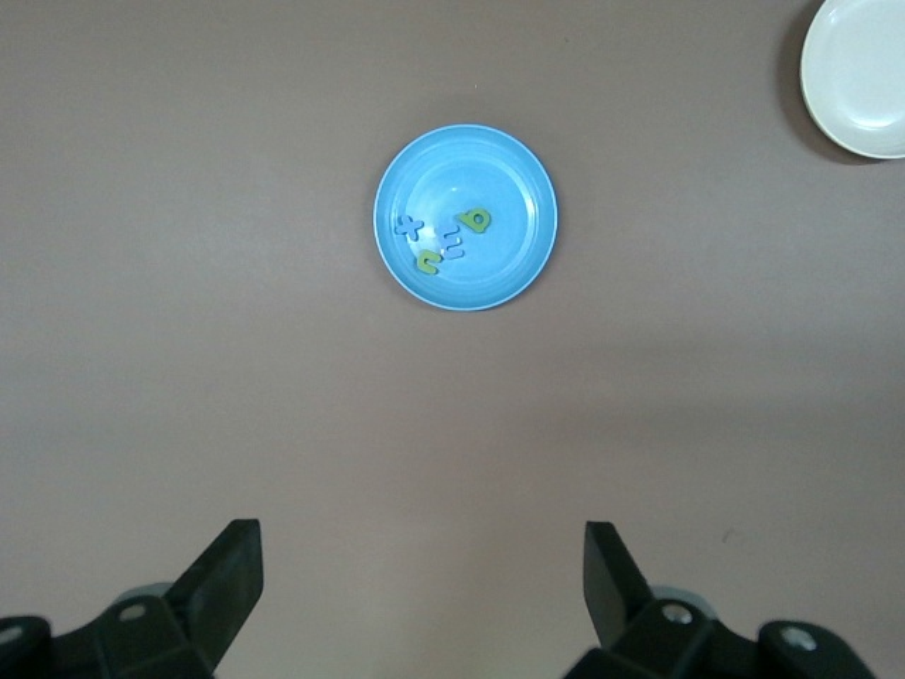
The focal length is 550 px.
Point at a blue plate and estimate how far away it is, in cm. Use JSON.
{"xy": [467, 198], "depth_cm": 61.0}
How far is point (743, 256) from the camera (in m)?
0.616
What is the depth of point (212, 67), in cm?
60.3
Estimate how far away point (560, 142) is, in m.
0.606
